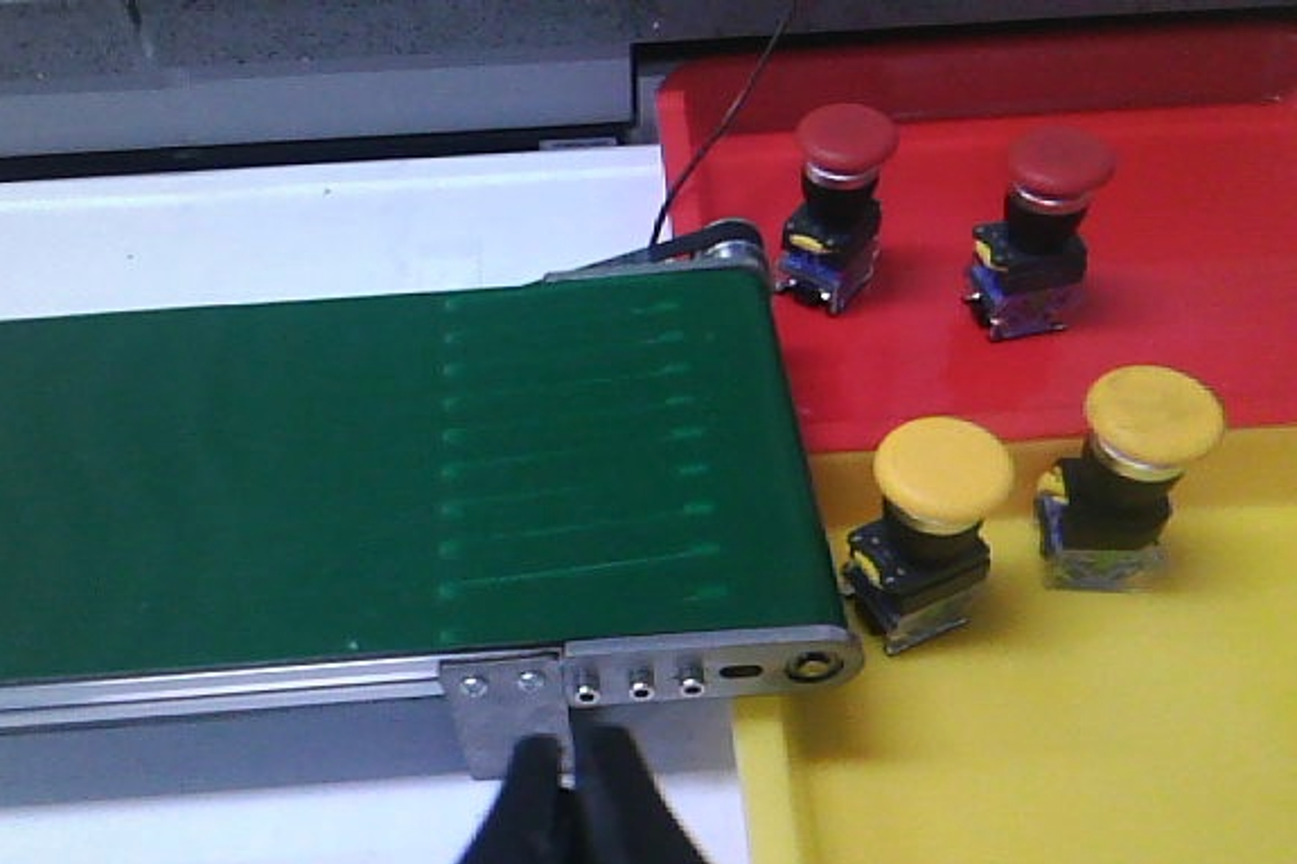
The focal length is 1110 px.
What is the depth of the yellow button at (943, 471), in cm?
32.2
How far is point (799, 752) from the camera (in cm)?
34.0
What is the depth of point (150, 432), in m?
0.354
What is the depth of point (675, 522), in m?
0.319
